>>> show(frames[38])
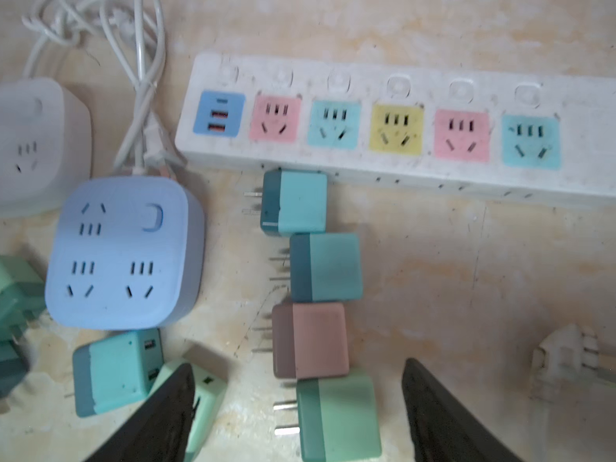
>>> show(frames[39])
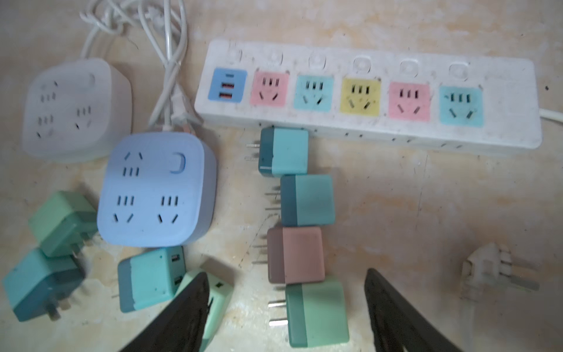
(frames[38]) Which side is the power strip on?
right

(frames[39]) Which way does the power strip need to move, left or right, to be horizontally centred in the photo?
left

